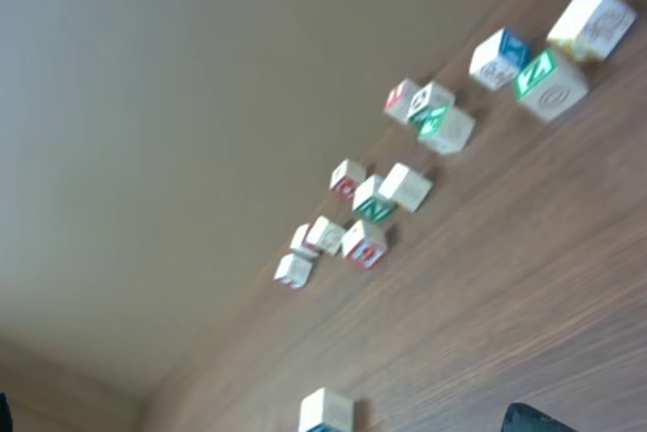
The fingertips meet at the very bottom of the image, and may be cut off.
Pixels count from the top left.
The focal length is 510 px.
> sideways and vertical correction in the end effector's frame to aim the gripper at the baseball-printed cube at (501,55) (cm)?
It's 19.5 cm right and 4.0 cm up.
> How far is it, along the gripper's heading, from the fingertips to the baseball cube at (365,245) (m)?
0.353 m more.
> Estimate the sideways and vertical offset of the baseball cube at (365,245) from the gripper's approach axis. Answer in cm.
Shift 9.9 cm right and 12.6 cm down.
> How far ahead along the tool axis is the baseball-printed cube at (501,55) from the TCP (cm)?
Estimated 35.9 cm.
